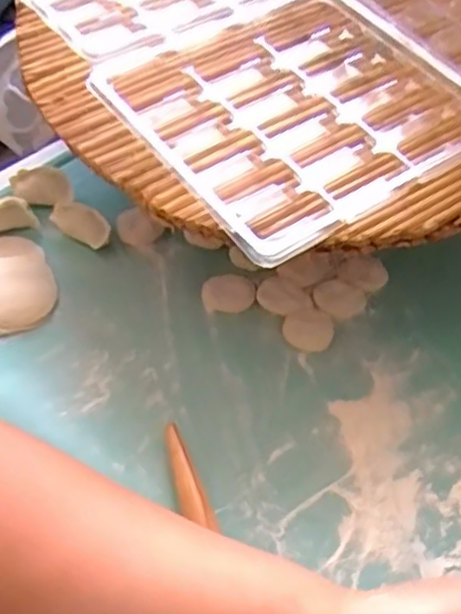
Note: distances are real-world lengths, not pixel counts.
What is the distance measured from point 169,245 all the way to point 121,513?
371mm

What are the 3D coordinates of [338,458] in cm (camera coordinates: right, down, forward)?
(7.6, 10.6, 45.4)

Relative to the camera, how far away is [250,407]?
47.9 cm

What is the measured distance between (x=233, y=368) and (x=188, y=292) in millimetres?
78

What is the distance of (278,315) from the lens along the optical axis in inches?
20.96

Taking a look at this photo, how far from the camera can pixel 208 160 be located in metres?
0.462

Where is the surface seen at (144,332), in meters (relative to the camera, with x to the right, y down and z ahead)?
(-0.066, 0.022, 0.520)

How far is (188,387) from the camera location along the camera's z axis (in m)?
0.487

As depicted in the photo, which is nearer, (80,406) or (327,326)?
(80,406)

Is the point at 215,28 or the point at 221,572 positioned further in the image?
the point at 215,28

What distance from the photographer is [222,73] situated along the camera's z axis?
1.722ft

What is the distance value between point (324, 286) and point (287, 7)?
210 mm

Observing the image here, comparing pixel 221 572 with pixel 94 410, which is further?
pixel 94 410

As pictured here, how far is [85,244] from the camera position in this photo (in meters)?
0.568

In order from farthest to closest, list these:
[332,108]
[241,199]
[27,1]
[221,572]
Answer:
[27,1] → [332,108] → [241,199] → [221,572]

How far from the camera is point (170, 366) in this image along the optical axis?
501mm

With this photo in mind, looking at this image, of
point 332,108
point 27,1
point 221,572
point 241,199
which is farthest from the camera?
point 27,1

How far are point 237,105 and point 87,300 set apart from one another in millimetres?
189

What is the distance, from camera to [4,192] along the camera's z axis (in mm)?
602

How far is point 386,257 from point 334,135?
13.6cm

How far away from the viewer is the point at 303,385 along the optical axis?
1.620 feet

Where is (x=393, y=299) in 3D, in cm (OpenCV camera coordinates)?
(13.3, -0.4, 54.7)

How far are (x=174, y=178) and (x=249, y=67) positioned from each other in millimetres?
131
